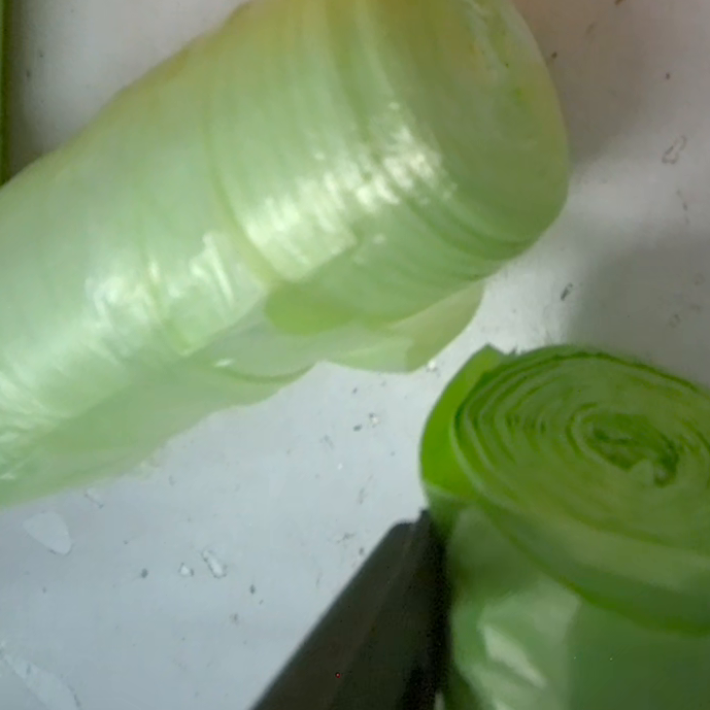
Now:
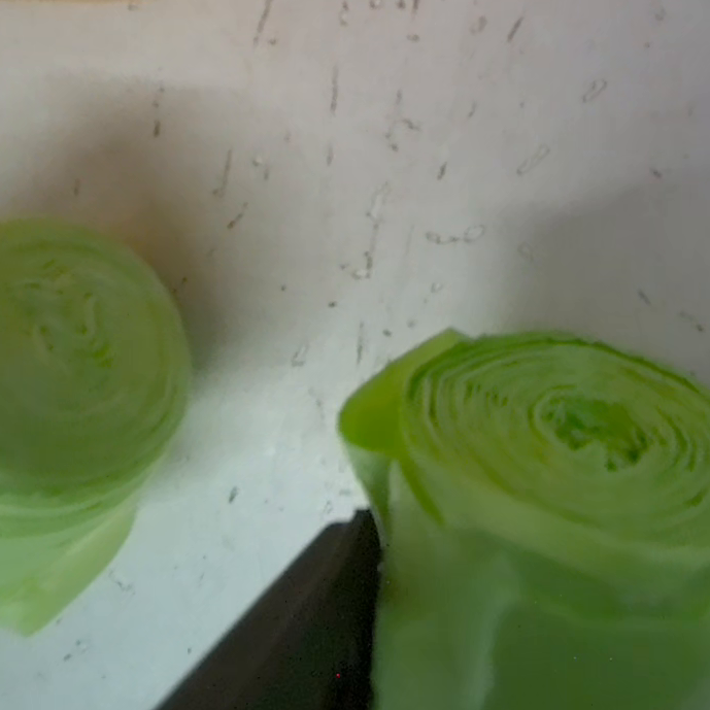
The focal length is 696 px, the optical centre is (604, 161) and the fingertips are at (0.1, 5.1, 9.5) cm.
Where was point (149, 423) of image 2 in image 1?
[554, 178]
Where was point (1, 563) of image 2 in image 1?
[417, 281]
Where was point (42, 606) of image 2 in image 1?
[422, 346]
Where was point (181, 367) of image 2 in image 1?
[563, 140]
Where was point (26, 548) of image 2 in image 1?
[449, 269]
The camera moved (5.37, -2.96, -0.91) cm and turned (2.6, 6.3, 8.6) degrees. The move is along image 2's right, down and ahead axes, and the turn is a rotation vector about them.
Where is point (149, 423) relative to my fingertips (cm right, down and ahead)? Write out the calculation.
Same point in image 1: (554, 178)
Lens distortion: small
With the camera's turn undone = (554, 178) rotated by (-2.6, -6.3, -8.6) degrees = (482, 223)
Shift in x = 482 - 149 = 333 px
Pixels from centre = 482 - 604 = -122 px
Depth = (focal length × move right - pixels from centre × move ahead) / shift = (696 × 5.37 - (-122) × (-0.91)) / 333 = (3737.52 - 111.02) / 333 = 3626.5 / 333 = 10.9 cm
Right of the camera ≈ -7.1 cm
Down from the camera ≈ 3.8 cm
From the fingertips = (right, down, depth) - fingertips = (-7.1, 3.8, 10.9) - (0.1, 5.1, 9.5) = (-7.2, -1.3, 1.4) cm
Would the fingertips close on that exact spot? no
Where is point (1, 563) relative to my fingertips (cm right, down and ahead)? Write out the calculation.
Same point in image 1: (417, 281)
Lens distortion: small
With the camera's turn undone = (417, 281) rotated by (-2.6, -6.3, -8.6) degrees = (354, 352)
Shift in x = 354 - 1 = 353 px
Pixels from centre = 354 - 604 = -250 px
Depth = (focal length × move right - pixels from centre × move ahead) / shift = (696 × 5.37 - (-250) × (-0.91)) / 353 = (3737.52 - 227.5) / 353 = 3510.02 / 353 = 9.9 cm
Right of the camera ≈ -8.7 cm
Down from the camera ≈ 5.4 cm
From the fingertips = (right, down, depth) - fingertips = (-8.7, 5.4, 9.9) - (0.1, 5.1, 9.5) = (-8.8, 0.3, 0.4) cm
Would the fingertips close on that exact spot? no
